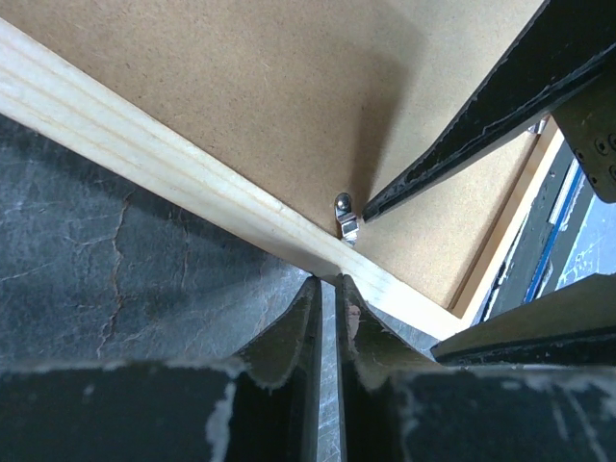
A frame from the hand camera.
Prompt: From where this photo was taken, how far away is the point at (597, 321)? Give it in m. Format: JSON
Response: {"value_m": 0.11}

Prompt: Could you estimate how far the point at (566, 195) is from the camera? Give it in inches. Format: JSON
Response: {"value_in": 13}

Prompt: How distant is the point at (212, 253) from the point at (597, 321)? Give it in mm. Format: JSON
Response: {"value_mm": 114}

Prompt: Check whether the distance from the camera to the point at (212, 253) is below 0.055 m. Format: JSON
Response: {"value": false}

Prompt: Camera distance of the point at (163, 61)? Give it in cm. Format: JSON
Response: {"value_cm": 10}

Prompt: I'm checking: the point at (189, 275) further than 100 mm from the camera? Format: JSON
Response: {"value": true}

